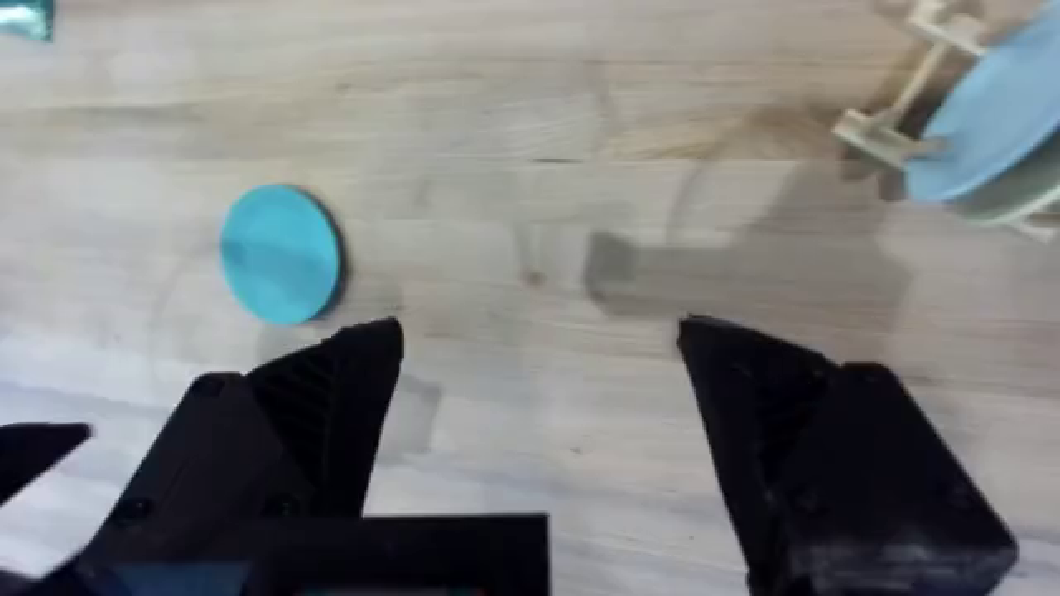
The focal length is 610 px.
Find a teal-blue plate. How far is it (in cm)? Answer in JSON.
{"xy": [284, 254], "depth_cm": 49.5}
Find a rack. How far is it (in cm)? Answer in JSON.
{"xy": [895, 133], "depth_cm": 34.6}
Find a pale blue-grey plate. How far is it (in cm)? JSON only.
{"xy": [994, 113], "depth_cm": 28.5}
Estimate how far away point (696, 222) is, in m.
0.399
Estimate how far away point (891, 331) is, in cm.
37.2
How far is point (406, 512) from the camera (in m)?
0.501
